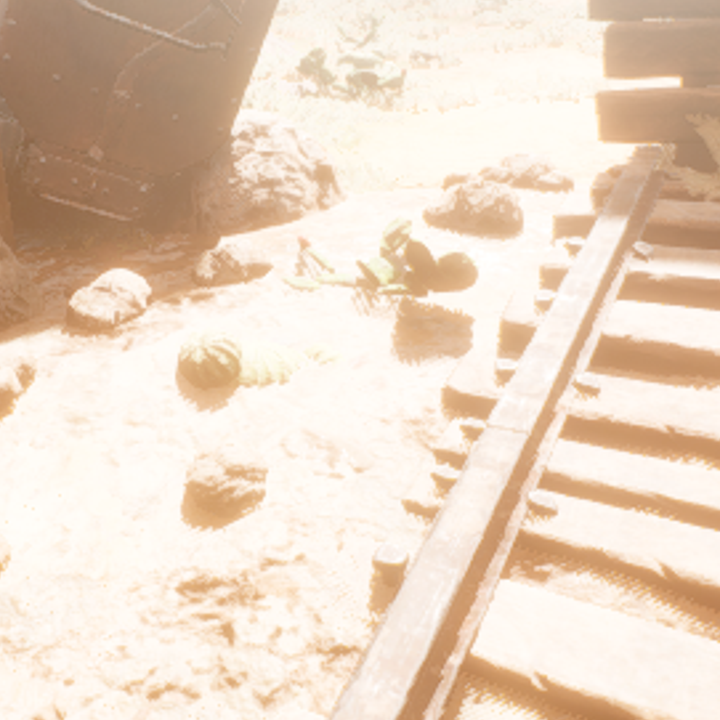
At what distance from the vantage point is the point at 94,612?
1.61m

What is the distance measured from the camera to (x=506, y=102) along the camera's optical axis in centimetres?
685

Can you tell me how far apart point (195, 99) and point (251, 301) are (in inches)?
44.8

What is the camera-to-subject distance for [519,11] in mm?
9997

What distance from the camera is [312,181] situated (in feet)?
12.6

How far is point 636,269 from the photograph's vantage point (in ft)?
9.01

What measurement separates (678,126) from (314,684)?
2.60 meters

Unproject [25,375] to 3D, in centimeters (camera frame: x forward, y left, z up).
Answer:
(217, 90, -4)

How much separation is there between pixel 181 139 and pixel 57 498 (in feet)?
6.53

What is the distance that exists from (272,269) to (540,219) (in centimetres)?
128

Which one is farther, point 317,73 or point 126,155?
point 317,73

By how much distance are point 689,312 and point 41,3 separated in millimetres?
2442

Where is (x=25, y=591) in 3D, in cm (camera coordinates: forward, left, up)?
(166, 68, -46)

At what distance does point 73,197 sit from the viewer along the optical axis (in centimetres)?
331

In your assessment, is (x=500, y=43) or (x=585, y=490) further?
(x=500, y=43)

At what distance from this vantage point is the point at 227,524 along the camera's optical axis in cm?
183

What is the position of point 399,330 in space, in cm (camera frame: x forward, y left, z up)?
(265, -10, 10)

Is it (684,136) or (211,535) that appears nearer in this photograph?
(211,535)

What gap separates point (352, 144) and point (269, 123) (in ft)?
4.45

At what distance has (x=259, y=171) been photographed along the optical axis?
3657mm

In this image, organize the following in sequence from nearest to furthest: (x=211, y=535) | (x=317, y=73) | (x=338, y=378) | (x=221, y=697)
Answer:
(x=221, y=697) < (x=211, y=535) < (x=338, y=378) < (x=317, y=73)

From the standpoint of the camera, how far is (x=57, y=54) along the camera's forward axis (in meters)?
3.07

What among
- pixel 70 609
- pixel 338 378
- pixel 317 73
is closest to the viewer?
pixel 70 609
